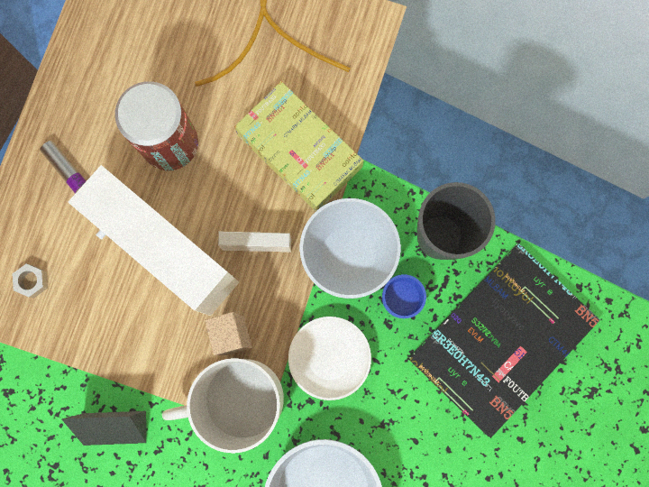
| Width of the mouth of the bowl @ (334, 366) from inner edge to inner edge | 3.3 inches |
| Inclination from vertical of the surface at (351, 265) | 90 deg |
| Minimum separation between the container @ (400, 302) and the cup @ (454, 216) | 1.1 inches |
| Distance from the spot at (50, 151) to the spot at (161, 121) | 7.0 inches |
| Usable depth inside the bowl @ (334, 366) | 0.9 inches |
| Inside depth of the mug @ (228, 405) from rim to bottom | 4.0 inches |
